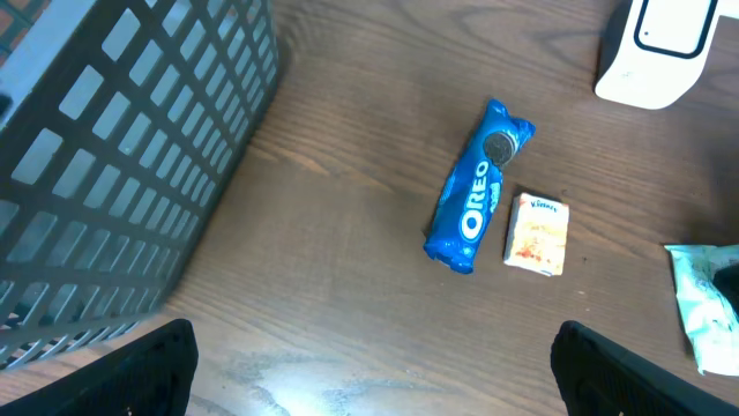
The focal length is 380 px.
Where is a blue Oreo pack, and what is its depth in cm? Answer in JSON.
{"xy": [470, 195], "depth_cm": 38.6}
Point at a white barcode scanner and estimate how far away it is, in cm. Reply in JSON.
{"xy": [658, 36], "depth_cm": 39.2}
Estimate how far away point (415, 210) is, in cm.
41.3
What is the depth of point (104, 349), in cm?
37.1
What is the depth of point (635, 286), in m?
0.391
